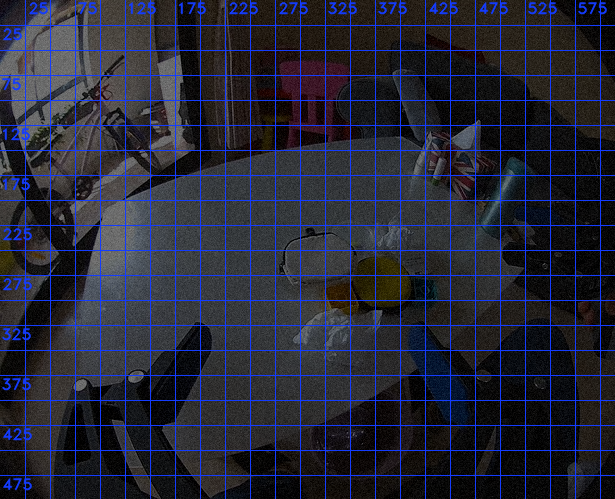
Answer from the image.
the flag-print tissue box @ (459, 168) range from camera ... 0.41 m
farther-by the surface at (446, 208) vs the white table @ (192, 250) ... 0.09 m
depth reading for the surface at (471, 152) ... 0.40 m
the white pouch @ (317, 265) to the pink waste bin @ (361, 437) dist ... 0.53 m
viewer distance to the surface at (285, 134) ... 1.41 m
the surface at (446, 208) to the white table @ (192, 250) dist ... 0.47 m
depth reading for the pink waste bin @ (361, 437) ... 0.49 m
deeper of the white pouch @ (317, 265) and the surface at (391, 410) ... The surface at (391, 410)
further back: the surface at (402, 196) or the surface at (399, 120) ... The surface at (399, 120)
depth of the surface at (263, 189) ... 0.42 m
